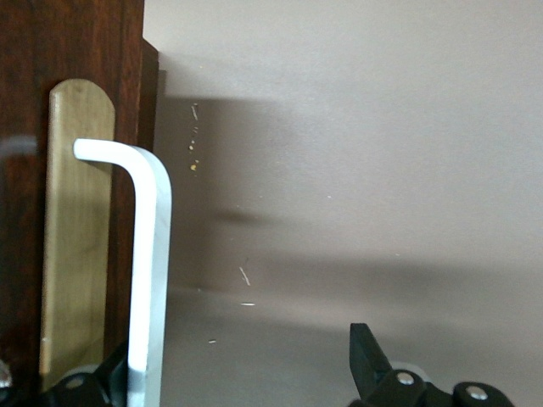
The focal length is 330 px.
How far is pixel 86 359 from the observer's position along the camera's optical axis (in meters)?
0.136

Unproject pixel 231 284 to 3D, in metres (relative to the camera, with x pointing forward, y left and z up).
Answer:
(0.277, 0.036, -0.065)

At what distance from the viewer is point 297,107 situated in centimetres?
25.8

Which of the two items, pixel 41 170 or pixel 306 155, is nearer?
pixel 41 170

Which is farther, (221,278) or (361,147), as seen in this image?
(221,278)

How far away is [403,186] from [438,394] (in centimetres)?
17.2

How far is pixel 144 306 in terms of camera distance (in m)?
0.115

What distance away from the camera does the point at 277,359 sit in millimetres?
276

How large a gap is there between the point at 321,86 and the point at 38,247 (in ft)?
0.696

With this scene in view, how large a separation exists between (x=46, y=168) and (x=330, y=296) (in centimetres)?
21.3

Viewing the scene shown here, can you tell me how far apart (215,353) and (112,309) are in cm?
15.9

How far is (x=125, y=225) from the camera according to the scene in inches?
6.06

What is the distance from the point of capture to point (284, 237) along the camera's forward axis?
10.53 inches

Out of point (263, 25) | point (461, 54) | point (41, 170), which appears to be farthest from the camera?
point (263, 25)

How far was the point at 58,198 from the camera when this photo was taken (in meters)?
0.119

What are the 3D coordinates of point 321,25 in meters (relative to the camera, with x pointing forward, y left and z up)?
(0.251, -0.036, 0.140)

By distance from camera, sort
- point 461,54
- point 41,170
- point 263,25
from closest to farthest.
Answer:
point 41,170, point 461,54, point 263,25

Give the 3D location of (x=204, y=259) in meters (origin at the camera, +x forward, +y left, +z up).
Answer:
(0.280, 0.060, -0.045)

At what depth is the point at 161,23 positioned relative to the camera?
10.66 inches

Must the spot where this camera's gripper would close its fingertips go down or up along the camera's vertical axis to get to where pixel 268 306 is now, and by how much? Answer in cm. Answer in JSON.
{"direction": "down", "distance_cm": 2.1}

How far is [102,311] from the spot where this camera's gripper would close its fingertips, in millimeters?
70

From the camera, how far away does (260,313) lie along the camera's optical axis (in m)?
0.275

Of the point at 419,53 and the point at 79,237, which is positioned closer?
the point at 79,237

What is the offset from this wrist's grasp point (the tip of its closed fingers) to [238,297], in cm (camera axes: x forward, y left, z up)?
(11.3, 1.9, -1.4)

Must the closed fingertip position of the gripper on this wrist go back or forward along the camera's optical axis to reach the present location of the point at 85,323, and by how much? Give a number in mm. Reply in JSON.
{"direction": "back", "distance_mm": 30}

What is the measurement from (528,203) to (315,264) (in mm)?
162

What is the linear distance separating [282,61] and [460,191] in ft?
0.550
